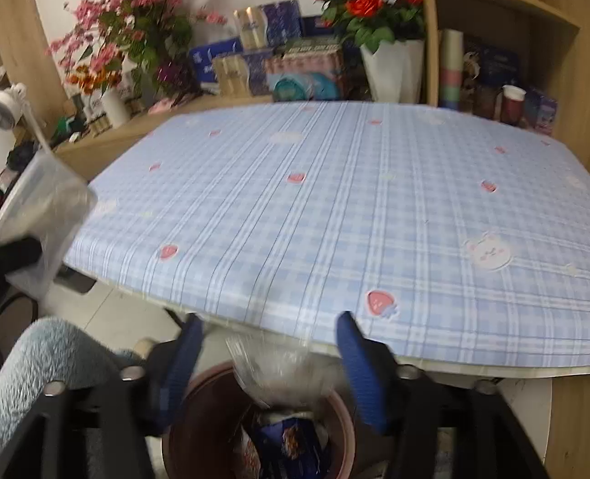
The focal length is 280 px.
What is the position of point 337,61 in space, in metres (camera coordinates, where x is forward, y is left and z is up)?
(0.609, -0.118, 0.452)

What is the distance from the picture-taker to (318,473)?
343mm

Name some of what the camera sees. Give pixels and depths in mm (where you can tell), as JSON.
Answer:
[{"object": "bin", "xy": [196, 454], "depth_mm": 337}, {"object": "clear plastic wrapper", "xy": [274, 372]}, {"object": "fluffy pants", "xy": [42, 367], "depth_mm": 205}]

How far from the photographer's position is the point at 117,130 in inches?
40.76

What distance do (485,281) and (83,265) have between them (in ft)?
1.869

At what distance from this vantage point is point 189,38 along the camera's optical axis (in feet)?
3.055

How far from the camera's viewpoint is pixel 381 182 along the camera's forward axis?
0.375m

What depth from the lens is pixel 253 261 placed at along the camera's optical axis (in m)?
0.301

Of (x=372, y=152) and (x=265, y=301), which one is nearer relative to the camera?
(x=265, y=301)

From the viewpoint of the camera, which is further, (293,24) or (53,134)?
(53,134)

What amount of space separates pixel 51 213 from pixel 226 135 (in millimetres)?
512

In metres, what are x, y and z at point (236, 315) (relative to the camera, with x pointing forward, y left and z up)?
(0.270, 0.058, -0.076)

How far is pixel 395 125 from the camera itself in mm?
515

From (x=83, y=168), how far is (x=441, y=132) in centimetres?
166.0

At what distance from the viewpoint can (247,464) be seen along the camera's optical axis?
1.181 feet

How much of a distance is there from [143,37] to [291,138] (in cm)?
87.0

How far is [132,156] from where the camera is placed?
0.620m

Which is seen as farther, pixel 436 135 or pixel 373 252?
pixel 436 135
